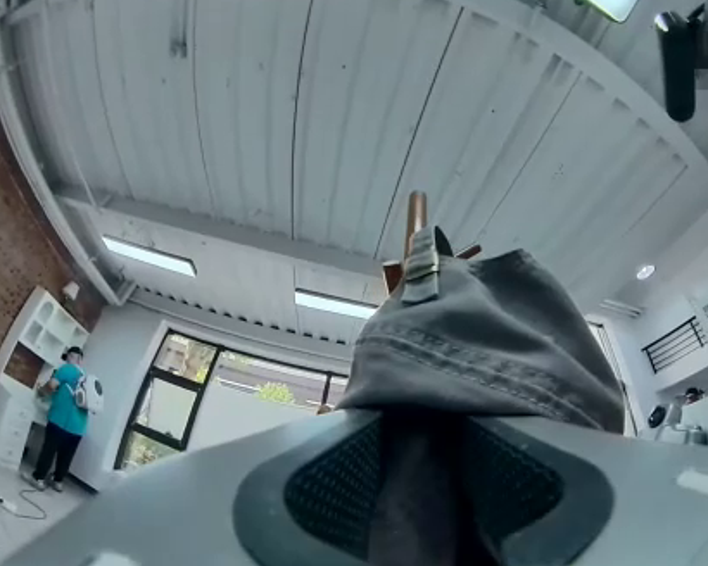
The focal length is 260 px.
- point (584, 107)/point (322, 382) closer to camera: Point (584, 107)
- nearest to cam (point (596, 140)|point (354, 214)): Point (596, 140)
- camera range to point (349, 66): 1.17 meters
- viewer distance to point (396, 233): 2.00 meters
